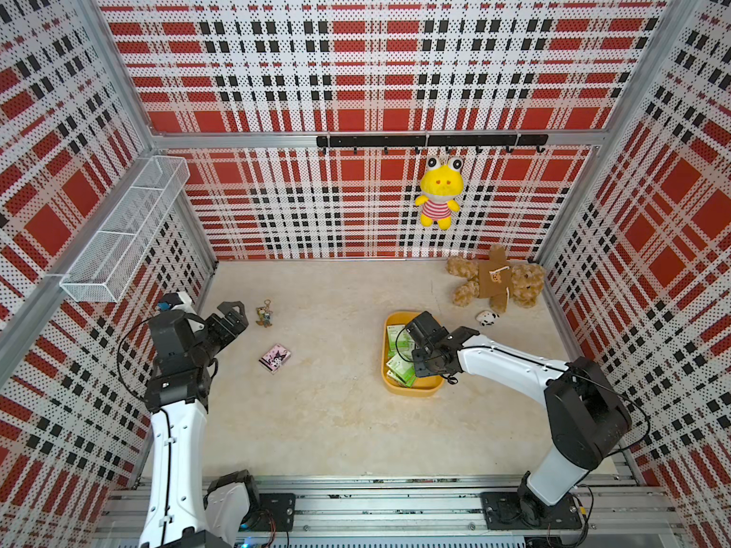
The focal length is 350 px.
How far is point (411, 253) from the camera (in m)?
1.28
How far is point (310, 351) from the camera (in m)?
1.01
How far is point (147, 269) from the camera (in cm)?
92.2
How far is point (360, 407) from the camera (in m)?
0.91
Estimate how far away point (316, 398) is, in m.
0.92
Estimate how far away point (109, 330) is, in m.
0.78
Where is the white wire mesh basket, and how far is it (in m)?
(102, 269), 0.704 m
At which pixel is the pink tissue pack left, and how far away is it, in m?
(277, 356), 0.971 m
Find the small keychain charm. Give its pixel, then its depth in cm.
(265, 318), 107.0 cm
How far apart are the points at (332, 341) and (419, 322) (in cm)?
37.3
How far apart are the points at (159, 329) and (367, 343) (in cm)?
59.1
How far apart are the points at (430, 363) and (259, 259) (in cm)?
79.4
